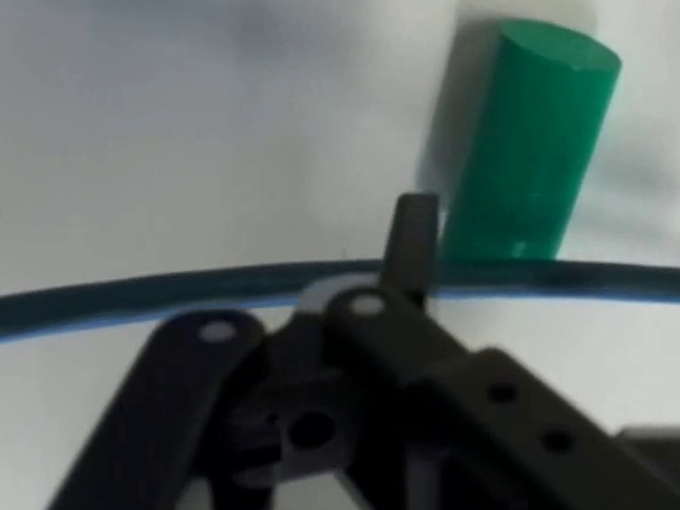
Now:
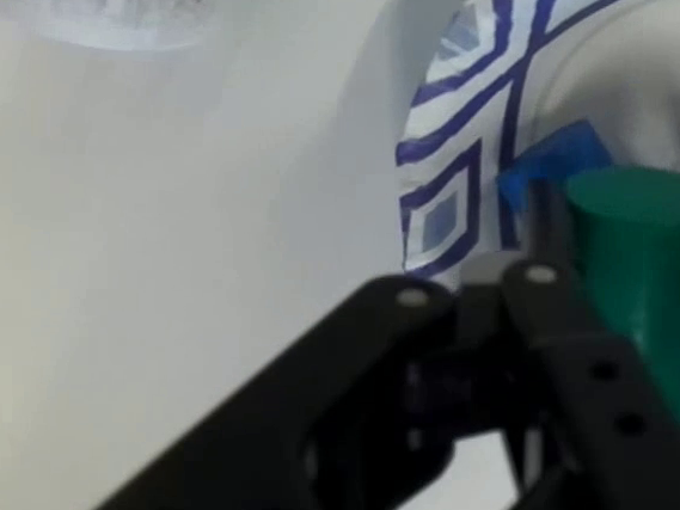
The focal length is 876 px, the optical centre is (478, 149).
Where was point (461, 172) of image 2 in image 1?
out of view
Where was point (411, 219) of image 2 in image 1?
out of view
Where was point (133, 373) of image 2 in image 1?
out of view
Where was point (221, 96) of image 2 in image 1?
out of view
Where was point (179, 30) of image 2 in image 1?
out of view
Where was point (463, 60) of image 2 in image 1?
out of view
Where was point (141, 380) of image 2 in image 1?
out of view
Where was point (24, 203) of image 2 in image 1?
out of view
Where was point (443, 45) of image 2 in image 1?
out of view
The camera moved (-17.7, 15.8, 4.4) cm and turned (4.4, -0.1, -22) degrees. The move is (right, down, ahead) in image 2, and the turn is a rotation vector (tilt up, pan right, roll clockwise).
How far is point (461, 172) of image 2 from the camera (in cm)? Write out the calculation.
In image 1: out of view, so can't triangulate
Depth by eye ≈ 23.5 cm
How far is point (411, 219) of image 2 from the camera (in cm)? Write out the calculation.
In image 1: out of view, so can't triangulate
Depth by eye ≈ 23.1 cm
